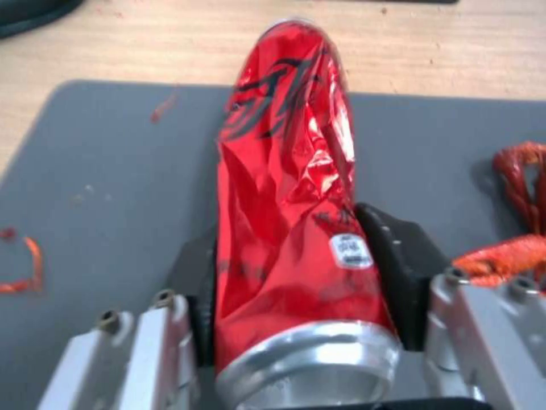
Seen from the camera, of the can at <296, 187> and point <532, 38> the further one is point <532, 38>.
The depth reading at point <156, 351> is 0.06 meters.
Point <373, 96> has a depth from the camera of 0.24 meters.
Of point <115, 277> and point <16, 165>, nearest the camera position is point <115, 277>.
